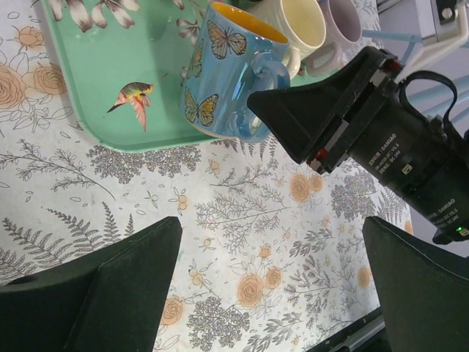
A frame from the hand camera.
TCP lateral offset to the green tray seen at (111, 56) (cm; positive means right):
-16.9
axial distance tip to the mug seen at (237, 67) (cm):
18.0
the green tray forward separation from the jaw tips along the gripper's axis (cm):
21.9
lateral correction for the handle seen at (316, 71):
right
the handle seen at (316, 71) forward offset from fingertips along the gripper's axis (cm):
38.0
lateral move to align with the mug seen at (237, 67) (cm; positive means right):
-3.6
